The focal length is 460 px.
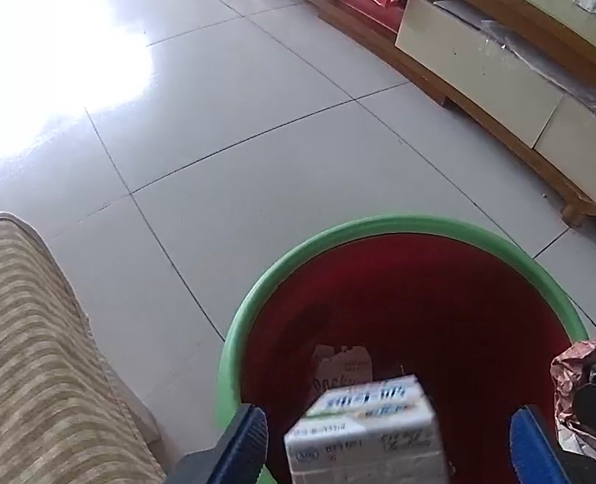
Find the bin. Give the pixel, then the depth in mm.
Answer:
(308, 275), 316 mm

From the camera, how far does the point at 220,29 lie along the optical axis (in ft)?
4.422

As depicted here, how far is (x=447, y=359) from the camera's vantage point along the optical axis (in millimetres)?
392

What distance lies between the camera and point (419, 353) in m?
0.411

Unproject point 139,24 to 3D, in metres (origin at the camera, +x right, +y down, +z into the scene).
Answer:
(-0.580, -0.757, 1.385)

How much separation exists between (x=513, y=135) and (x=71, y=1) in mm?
1790

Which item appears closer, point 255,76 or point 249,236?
point 249,236

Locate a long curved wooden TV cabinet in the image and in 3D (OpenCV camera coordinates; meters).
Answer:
[506,48], at (0.437, -0.450, 0.871)

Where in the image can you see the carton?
[370, 455]

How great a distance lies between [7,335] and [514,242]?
906 millimetres

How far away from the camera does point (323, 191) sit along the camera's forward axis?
0.926 metres

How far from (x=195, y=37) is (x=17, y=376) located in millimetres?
1325

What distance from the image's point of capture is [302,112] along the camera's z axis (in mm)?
1088

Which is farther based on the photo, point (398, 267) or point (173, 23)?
point (173, 23)

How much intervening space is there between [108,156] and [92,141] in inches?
3.46

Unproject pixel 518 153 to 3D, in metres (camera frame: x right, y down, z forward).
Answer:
(0.506, -0.221, 0.963)

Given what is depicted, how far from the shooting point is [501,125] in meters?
0.988

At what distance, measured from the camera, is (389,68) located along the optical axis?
1245 millimetres

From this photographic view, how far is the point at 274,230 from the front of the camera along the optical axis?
0.861 m
